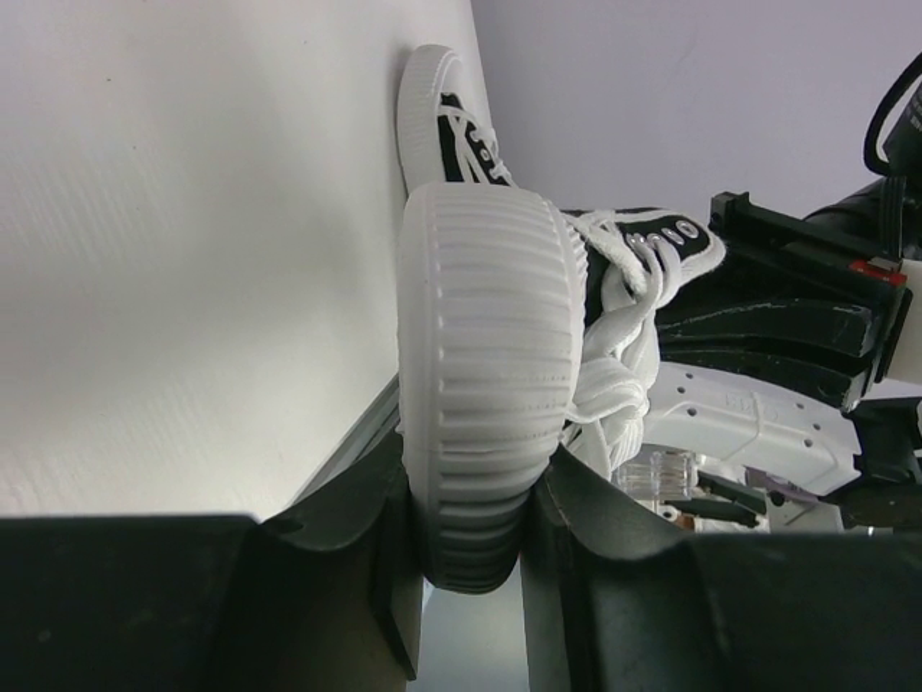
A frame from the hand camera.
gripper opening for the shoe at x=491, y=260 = 1 inch
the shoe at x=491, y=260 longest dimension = 3 inches
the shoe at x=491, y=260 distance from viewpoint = 3 inches
